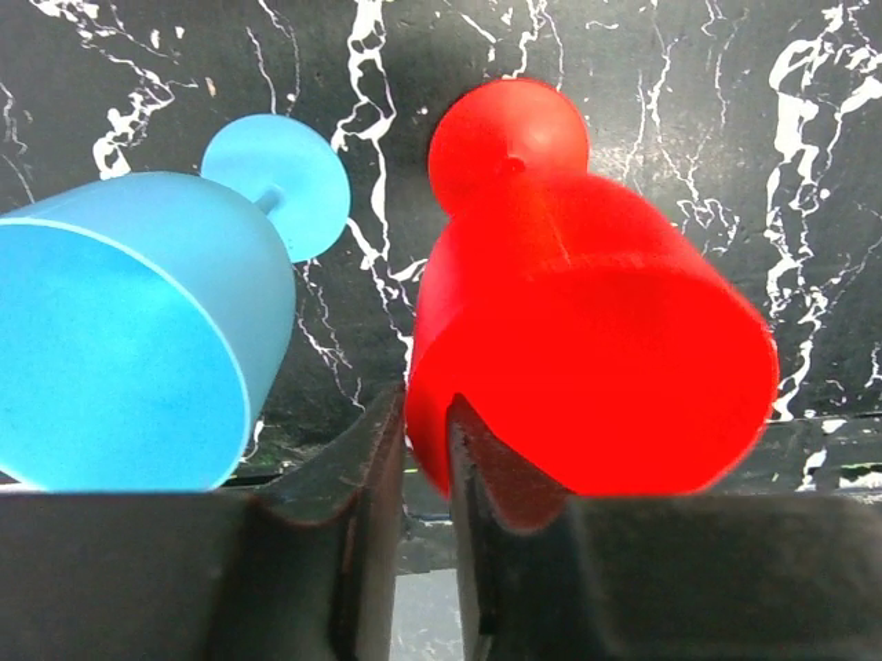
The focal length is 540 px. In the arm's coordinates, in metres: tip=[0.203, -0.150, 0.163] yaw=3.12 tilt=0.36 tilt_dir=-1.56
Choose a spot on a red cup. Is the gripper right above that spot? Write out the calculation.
Red cup: pixel (613, 412)
Spot straight below the gripper: (424, 402)
Gap right in the image ~ 0.055 m
Gap up in the image ~ -0.008 m
Image right, in the arm's axes = (cos(yaw), sin(yaw)) = (cos(3.12), sin(3.12)) = (-1.000, 0.022)
Image up, in the arm's axes = (-sin(yaw), cos(yaw)) = (-0.022, -1.000)
Move = gap right * image right + gap up * image up = 0.055 * (-1.000, 0.022) + (-0.008) * (-0.022, -1.000) = (-0.055, 0.009) m
Goal = tip + move = (0.203, -0.150) + (-0.055, 0.009) = (0.148, -0.141) m
Length of the move = sqrt((-0.055)**2 + 0.009**2) = 0.056 m
Lined up (within 0.02 m)? 0.056 >= 0.02, so no
